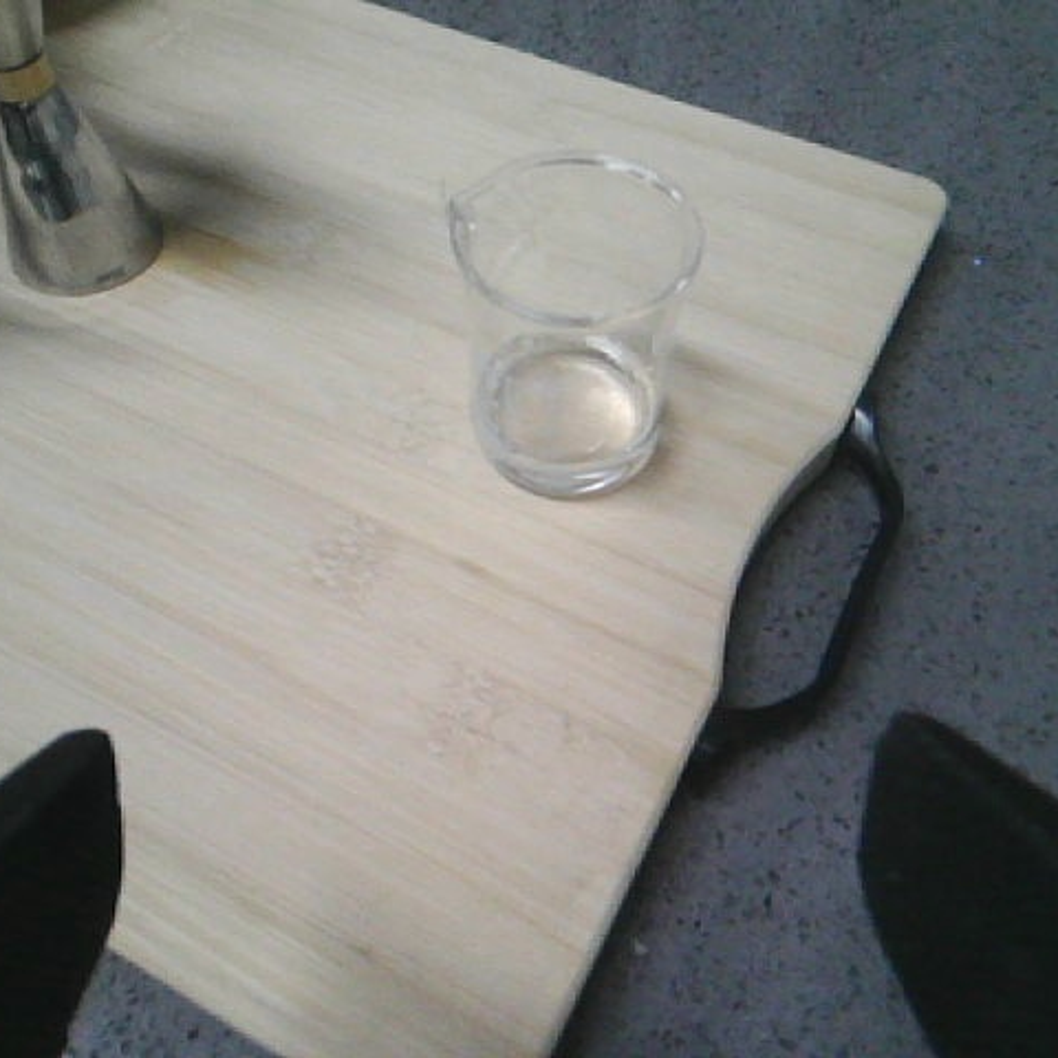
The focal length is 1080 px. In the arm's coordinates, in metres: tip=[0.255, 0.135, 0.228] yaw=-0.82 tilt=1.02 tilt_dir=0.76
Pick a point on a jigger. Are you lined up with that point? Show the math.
Jigger: pixel (84, 232)
Where the gripper would land if it went straight down: (522, 1002)
Error right in the image ~ -0.105 m
Error up in the image ~ 0.178 m
Image right, in the arm's axes = (cos(yaw), sin(yaw)) = (cos(-0.82), sin(-0.82)) = (0.682, -0.731)
Image up, in the arm's axes = (-sin(yaw), cos(yaw)) = (0.731, 0.682)
Move = error right * image right + error up * image up = -0.105 * (0.682, -0.731) + 0.178 * (0.731, 0.682) = (0.059, 0.198) m
New position = tip + move = (0.255, 0.135) + (0.059, 0.198) = (0.314, 0.333) m
Distance to move = sqrt(0.059**2 + 0.198**2) = 0.207 m
Lined up (within 0.02 m)? 0.207 >= 0.02, so no
